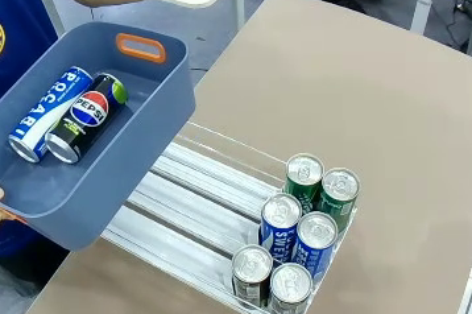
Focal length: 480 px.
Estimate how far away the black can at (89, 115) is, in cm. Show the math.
Real size ≈ 12.4 cm
Edges: (55, 156), (119, 80)
Size in the image = √((119 - 55)² + (156 - 80)²) = 99 px
Depth = focal length · real size / size in the image = 480 · 12.4 / 99 = 60.1 cm
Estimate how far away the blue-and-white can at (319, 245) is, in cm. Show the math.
Real size ≈ 4.8 cm
Edges: (297, 239), (333, 250)
Size in the image = √((333 - 297)² + (250 - 239)²) = 38 px
Depth = focal length · real size / size in the image = 480 · 4.8 / 38 = 60.6 cm
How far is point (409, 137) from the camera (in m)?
0.785
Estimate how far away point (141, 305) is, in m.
0.713
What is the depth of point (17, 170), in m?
0.590
